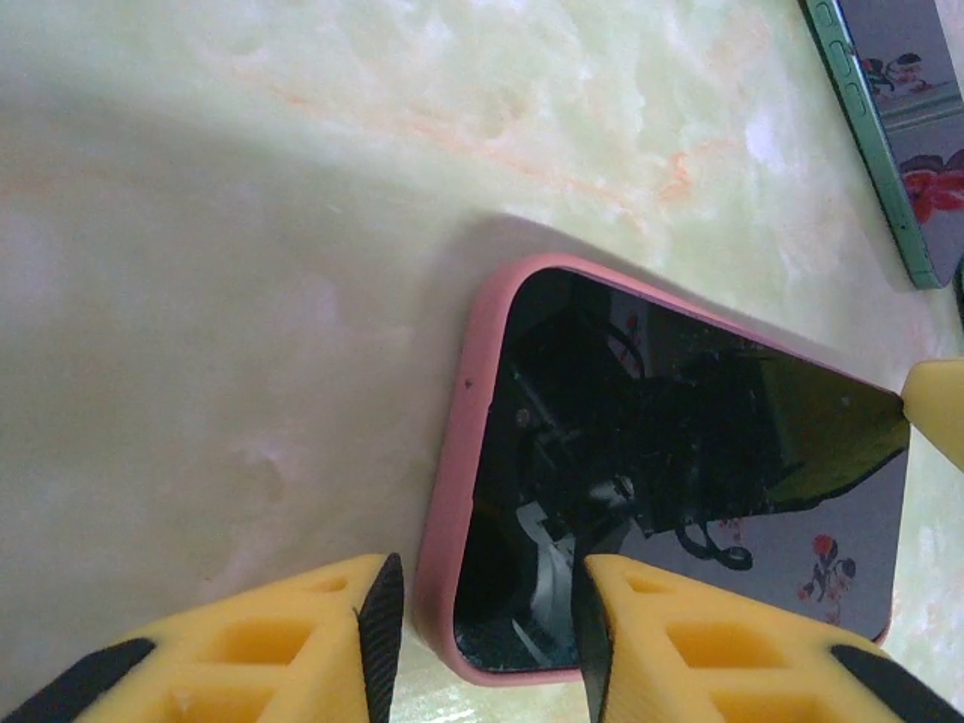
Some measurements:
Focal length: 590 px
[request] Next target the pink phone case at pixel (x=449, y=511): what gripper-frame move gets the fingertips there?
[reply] left by 0.6 centimetres; up by 0.4 centimetres; forward by 0.3 centimetres
